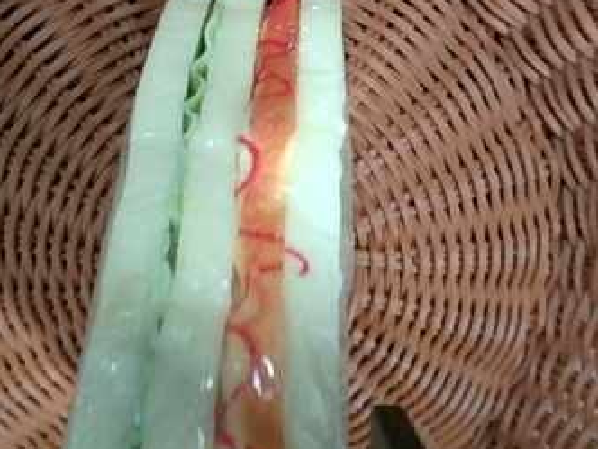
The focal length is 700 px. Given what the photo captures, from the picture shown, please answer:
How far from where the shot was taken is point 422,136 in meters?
0.222

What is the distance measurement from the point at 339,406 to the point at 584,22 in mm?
130

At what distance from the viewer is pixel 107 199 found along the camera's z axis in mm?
219

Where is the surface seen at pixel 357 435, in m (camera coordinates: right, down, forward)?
(0.020, 0.073, 0.245)

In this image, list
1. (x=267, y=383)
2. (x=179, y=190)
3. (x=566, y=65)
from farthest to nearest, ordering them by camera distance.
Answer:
(x=566, y=65), (x=179, y=190), (x=267, y=383)

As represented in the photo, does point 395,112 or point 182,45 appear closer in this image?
point 182,45

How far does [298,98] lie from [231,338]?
0.204ft

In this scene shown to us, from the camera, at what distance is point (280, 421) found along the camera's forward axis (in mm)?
128

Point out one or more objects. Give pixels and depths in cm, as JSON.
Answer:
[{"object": "sandwich", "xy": [217, 327], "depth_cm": 13.3}, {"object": "basket", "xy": [559, 291], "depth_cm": 24.2}]

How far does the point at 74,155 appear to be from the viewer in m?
0.215

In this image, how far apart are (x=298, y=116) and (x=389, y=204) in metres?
0.073

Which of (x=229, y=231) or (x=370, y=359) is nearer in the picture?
(x=229, y=231)

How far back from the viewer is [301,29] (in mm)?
179

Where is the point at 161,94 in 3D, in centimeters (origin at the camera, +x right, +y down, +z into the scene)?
(-3.4, -3.2, 16.8)

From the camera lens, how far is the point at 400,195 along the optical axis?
22.6 cm

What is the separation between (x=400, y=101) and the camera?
218mm

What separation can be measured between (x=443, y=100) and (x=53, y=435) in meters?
0.170

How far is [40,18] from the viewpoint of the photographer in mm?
203
